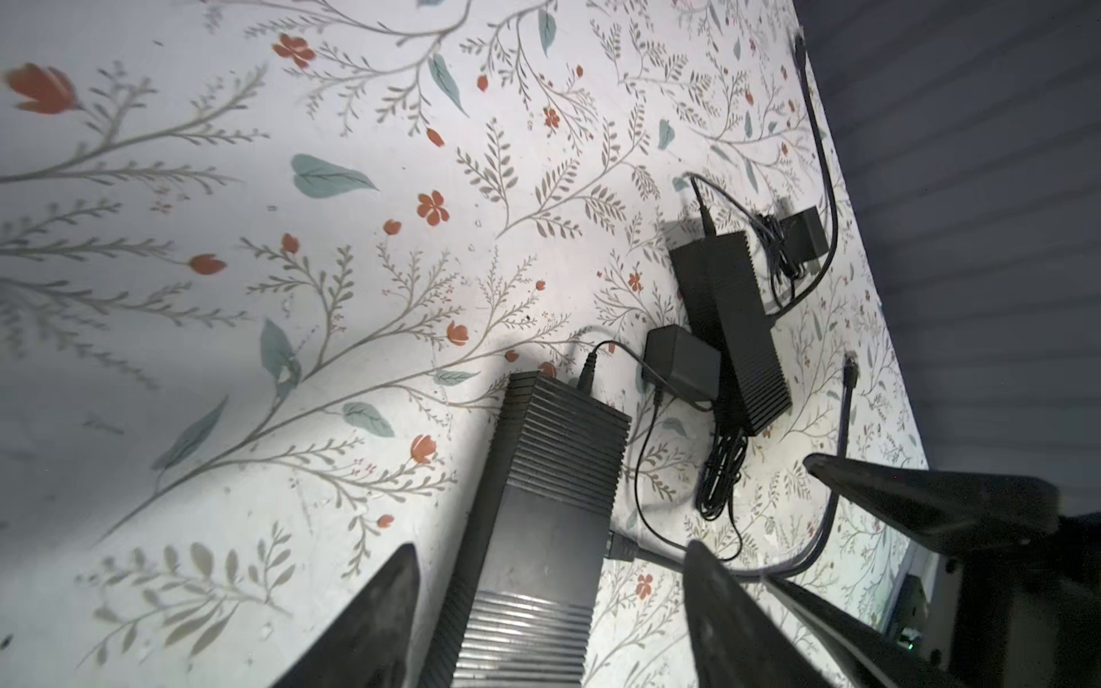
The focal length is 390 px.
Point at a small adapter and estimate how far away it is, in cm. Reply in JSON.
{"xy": [678, 354], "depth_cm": 24.6}
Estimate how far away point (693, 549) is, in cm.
9.1
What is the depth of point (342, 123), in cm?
17.6
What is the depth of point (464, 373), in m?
0.192
